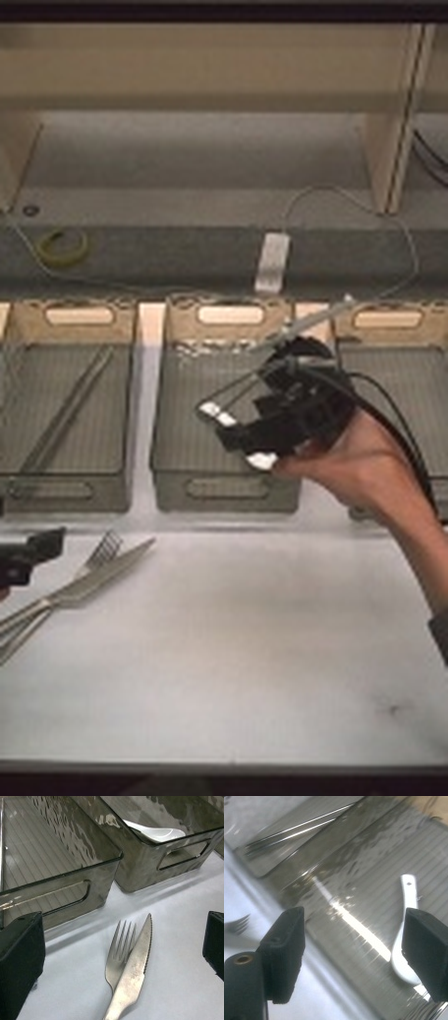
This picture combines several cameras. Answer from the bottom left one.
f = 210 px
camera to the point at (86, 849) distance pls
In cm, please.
24.2 centimetres
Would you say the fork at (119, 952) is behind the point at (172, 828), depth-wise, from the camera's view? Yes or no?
No
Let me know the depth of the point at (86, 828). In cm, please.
22.6 centimetres
